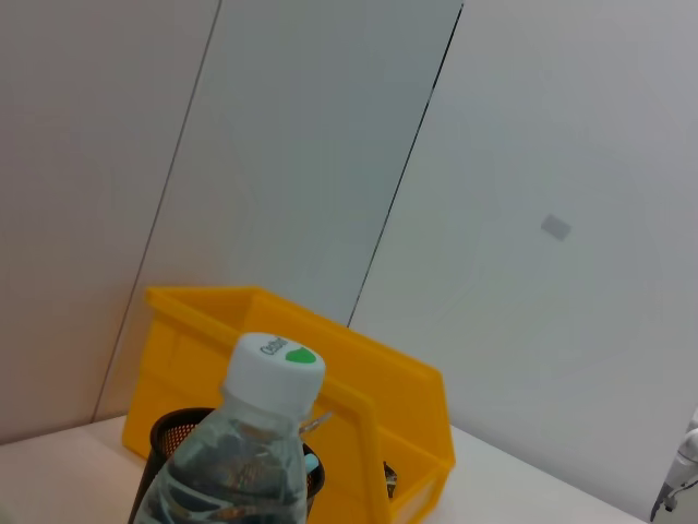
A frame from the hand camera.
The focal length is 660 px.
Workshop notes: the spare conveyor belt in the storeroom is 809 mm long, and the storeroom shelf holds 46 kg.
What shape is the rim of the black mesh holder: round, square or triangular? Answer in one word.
Round
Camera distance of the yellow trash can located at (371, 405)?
around 39.6cm
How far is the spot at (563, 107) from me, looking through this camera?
around 78.1cm
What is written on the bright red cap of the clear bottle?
The bottle's cap isn't red; it is white, with small dark lettering and a green mark.
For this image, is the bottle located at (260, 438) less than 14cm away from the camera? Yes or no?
no
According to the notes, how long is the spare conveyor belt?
809 mm
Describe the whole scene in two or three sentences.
A clear plastic bottle with a white cap stands in the foreground, in front of a black mesh holder and a yellow-orange plastic bin. They are on a white surface against pale wall panels with dark seams between them. Part of another object with a dark cable-like piece shows at the right edge.
